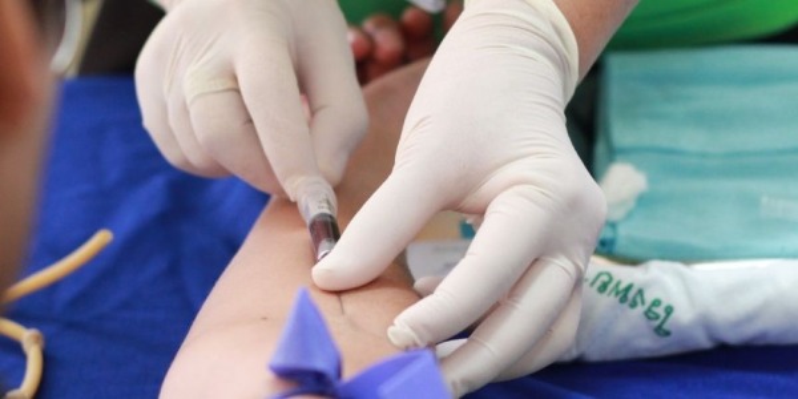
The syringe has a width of 1.5 cm.
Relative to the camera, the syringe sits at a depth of 70.8 cm.
